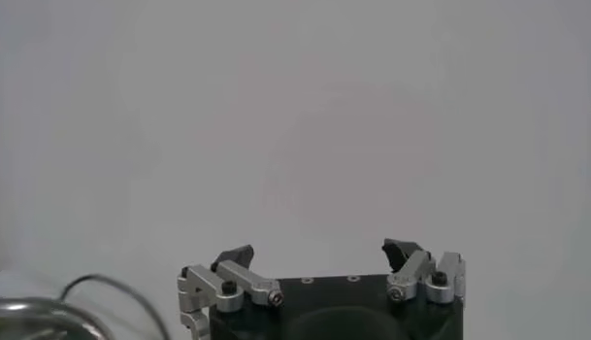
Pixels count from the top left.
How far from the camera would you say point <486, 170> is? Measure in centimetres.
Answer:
28.2
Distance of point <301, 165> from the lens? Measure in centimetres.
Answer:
34.6
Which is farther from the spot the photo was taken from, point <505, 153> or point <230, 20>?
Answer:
point <230, 20>
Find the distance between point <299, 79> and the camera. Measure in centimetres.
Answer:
32.3
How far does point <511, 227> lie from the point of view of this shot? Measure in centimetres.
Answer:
28.6
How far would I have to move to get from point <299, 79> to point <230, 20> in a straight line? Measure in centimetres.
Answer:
9.6
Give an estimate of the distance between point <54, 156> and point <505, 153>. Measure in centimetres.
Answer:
59.7
